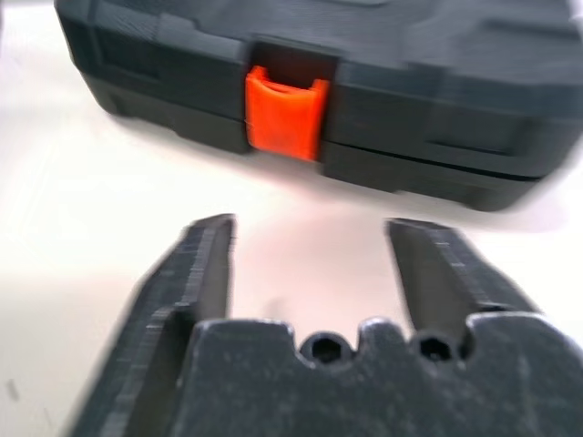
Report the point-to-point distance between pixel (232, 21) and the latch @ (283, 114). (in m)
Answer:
0.04 m
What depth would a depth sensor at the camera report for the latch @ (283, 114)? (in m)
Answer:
0.14 m
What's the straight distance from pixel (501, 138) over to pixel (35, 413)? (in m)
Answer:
0.19 m
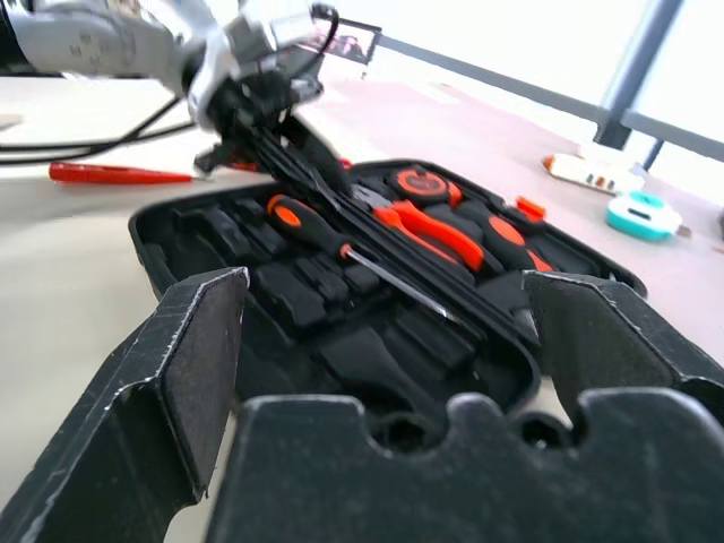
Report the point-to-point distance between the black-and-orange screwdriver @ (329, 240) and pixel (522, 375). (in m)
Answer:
0.15 m
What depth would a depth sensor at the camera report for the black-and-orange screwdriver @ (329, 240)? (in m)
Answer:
0.30 m
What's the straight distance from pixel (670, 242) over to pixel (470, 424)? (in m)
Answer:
0.55 m
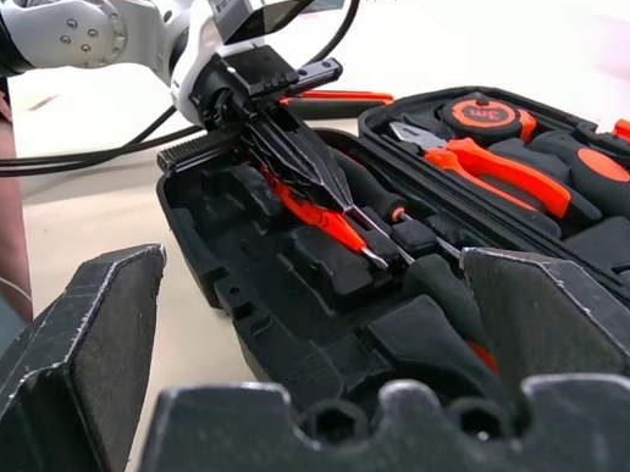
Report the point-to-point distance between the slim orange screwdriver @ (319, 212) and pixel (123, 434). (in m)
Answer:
0.20 m
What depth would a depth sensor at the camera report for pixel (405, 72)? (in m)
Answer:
0.55 m
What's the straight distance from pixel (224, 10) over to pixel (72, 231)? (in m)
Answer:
0.17 m
